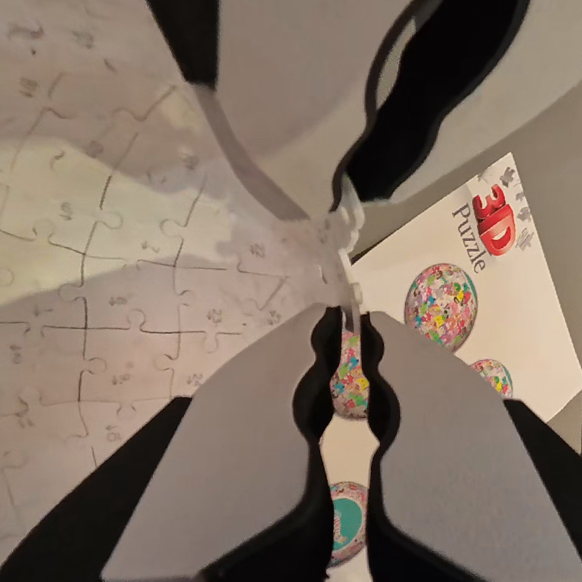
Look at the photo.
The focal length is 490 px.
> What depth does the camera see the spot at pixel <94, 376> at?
roughly 6.9 inches
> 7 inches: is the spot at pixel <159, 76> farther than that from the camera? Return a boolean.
false
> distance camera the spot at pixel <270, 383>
roughly 3.8 inches
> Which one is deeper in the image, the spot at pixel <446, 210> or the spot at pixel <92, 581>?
the spot at pixel <446, 210>
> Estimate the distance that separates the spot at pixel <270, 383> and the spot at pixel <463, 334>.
roughly 6.6 inches
